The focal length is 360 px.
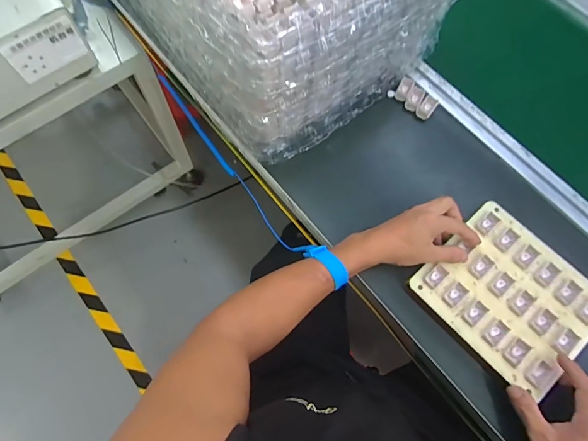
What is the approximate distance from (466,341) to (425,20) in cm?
42.8

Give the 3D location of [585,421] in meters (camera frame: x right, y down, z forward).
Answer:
(0.312, 0.217, 0.420)

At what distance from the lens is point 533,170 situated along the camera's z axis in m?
0.592

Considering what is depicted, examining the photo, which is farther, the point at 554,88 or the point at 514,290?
the point at 554,88

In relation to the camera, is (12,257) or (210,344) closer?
(210,344)

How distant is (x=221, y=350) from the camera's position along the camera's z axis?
359mm

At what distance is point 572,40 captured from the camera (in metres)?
0.757

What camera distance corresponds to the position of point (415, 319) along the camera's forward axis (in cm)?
50.8

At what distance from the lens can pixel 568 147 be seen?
3.119 feet

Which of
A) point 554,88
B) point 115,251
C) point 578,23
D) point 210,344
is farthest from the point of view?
point 115,251

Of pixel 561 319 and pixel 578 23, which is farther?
pixel 578 23

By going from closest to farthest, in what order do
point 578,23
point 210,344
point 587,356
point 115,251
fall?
point 210,344 < point 587,356 < point 578,23 < point 115,251

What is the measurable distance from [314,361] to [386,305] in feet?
0.437

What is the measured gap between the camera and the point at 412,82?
61.8 cm

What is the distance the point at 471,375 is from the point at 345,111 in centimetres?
40.8

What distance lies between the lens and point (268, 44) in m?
0.390

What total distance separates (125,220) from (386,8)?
1034 millimetres

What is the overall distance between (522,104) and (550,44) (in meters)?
0.199

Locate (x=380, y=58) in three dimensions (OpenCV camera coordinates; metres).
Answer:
(0.121, -0.231, 0.529)

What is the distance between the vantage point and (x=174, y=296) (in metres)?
1.191

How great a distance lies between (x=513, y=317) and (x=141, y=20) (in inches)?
28.74

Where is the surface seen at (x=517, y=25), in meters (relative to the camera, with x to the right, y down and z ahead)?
(0.485, -0.427, 0.840)

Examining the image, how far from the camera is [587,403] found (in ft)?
1.395
